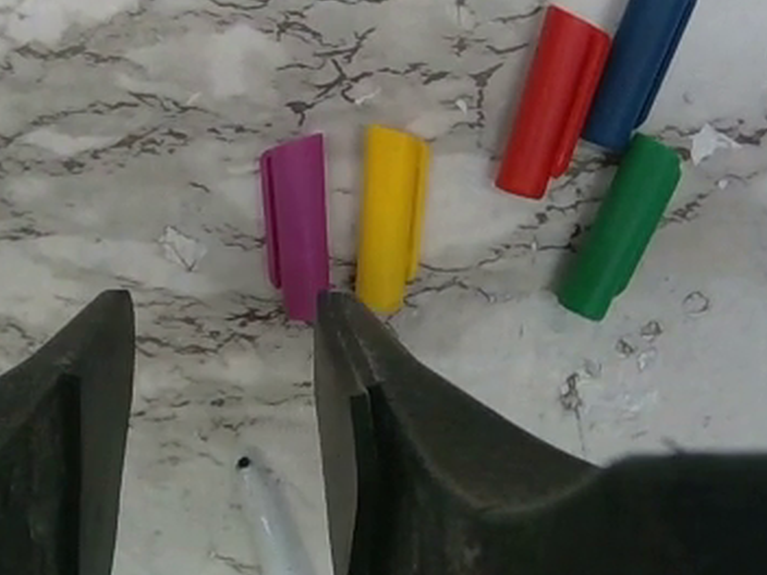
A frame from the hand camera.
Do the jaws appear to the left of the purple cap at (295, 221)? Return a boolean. true
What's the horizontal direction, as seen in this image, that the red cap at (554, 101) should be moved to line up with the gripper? left
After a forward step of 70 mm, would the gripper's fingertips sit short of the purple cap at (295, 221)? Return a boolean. false
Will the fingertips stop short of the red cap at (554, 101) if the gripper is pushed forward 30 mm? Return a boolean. true
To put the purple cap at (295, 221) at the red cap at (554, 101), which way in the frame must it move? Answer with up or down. up
